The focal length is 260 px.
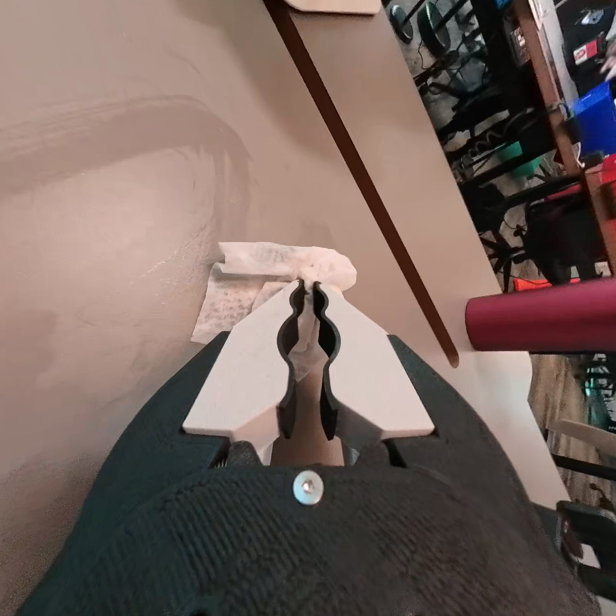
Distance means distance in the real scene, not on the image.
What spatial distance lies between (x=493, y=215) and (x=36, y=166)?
6.235 feet

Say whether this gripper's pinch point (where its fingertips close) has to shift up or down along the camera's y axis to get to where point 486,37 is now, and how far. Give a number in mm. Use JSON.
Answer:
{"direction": "up", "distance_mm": 999}

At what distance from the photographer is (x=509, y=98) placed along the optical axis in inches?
39.93

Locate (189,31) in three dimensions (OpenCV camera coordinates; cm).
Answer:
(-6.3, -14.7, 13.7)

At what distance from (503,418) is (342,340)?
32.0 cm

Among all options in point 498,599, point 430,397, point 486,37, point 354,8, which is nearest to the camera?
point 498,599

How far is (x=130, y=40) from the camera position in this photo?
0.12 m

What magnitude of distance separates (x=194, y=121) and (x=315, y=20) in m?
0.16

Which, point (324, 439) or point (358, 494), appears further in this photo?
point (324, 439)

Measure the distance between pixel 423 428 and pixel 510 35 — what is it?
4.922 ft

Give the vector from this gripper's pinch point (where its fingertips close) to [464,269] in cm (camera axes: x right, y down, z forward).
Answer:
(17.6, -2.9, 13.8)

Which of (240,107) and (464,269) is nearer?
(240,107)

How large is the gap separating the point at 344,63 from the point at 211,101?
0.468 ft

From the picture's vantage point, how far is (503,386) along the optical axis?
12.09 inches

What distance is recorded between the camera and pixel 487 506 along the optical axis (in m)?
0.05

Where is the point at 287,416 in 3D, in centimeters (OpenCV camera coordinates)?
(-0.6, 3.2, 7.6)

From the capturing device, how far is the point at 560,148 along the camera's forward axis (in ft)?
3.17

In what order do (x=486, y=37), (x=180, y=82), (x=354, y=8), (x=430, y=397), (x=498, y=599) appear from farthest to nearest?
(x=486, y=37) > (x=354, y=8) > (x=180, y=82) > (x=430, y=397) > (x=498, y=599)

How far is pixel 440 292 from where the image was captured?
0.829 feet

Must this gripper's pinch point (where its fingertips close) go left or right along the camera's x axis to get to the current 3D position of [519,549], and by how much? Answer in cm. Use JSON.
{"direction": "right", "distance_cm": 3.7}

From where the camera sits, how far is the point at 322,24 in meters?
0.20

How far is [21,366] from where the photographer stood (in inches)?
3.37

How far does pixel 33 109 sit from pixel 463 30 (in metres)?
4.21

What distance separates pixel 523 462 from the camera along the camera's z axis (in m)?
0.33

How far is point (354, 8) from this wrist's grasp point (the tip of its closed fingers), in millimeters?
261

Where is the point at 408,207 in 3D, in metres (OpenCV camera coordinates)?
(0.093, -0.093, 0.240)

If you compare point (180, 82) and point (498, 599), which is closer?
point (498, 599)
